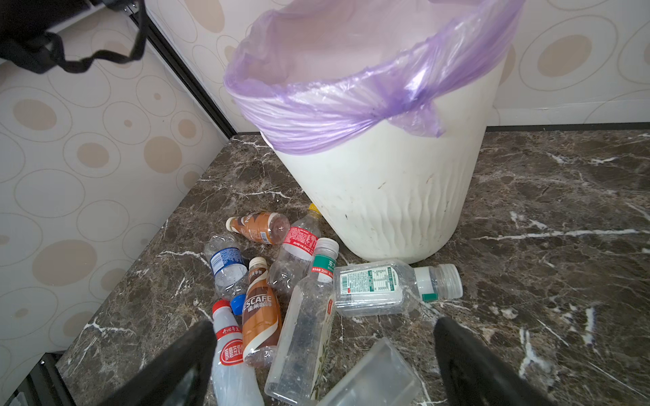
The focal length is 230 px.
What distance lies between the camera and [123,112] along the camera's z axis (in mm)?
608

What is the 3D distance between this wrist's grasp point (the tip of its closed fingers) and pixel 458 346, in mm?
50

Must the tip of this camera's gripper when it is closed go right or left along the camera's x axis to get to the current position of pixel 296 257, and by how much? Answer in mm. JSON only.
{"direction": "left", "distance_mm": 46}

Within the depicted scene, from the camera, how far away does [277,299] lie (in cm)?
37.1

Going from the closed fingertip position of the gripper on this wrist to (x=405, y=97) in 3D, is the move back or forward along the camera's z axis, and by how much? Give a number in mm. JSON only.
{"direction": "forward", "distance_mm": 36}

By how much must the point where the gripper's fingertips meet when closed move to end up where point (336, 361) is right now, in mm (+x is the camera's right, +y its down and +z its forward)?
(17, 159, 222)

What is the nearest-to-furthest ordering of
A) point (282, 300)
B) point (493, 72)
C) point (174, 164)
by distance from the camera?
point (493, 72)
point (282, 300)
point (174, 164)

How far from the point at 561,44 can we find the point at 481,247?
31.2 centimetres

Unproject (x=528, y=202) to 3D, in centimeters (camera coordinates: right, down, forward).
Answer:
(30.6, 0.2, 34.1)

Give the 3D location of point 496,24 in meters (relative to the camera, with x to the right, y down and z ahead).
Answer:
(0.092, -0.088, 0.121)

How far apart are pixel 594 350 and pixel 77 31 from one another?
1.032 m

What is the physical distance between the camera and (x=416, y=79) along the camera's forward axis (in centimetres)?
12.4

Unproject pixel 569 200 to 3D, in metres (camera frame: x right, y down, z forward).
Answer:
(0.348, -0.001, 0.323)

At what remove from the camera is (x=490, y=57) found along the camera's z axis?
139 millimetres

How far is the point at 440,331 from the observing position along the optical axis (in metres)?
0.089

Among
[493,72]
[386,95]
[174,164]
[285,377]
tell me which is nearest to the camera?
[386,95]

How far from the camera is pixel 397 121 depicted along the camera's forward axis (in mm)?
143

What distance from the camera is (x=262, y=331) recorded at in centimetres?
31.4

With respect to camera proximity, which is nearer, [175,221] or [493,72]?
[493,72]

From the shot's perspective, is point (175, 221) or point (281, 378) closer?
point (281, 378)

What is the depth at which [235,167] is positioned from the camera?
0.697 metres

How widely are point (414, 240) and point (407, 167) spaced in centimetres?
13.6

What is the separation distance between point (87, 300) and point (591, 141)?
3.641ft

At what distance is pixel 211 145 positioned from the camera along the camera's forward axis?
2.708 feet

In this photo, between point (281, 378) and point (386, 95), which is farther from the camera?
point (281, 378)

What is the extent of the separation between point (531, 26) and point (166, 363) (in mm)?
535

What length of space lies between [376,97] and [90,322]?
0.784 meters
